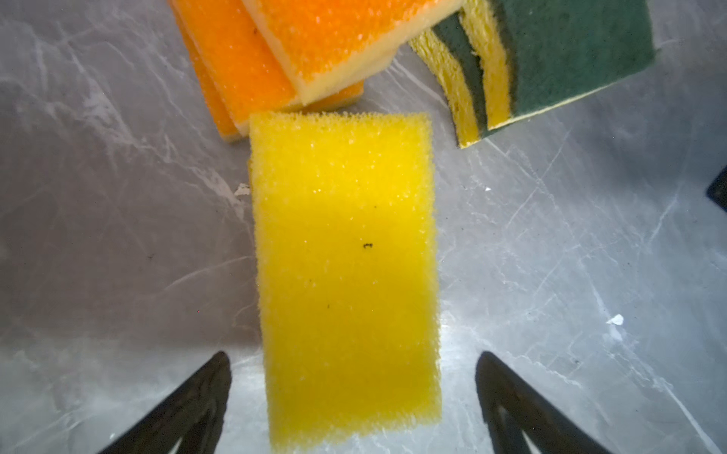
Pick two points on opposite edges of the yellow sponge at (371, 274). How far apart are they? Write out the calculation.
Actual size ≈ 6.6 cm
Edge pixels: (257, 282), (435, 271)
Size in pixels = √((435 - 257)² + (282 - 271)²) = 178 px
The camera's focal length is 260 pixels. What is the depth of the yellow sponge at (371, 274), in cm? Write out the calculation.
Depth = focal length × actual size / size in pixels = 260 × 6.6 / 178 = 9.6 cm
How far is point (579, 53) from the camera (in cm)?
9.7
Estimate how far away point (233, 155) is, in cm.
12.7
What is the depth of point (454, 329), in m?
0.15
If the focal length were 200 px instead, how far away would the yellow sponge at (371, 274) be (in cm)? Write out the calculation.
Depth = focal length × actual size / size in pixels = 200 × 6.6 / 178 = 7.4 cm
